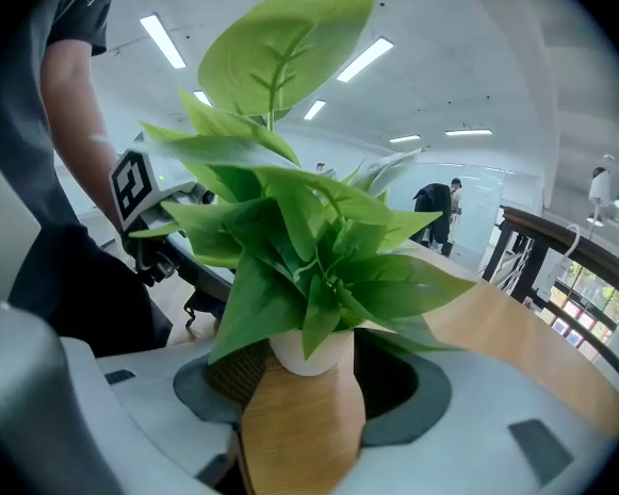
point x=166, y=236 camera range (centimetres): 11.5
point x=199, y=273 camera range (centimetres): 12.7
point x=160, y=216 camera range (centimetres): 11.4
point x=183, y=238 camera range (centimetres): 12.6
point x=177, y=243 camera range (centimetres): 11.7
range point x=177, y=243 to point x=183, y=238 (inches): 0.4
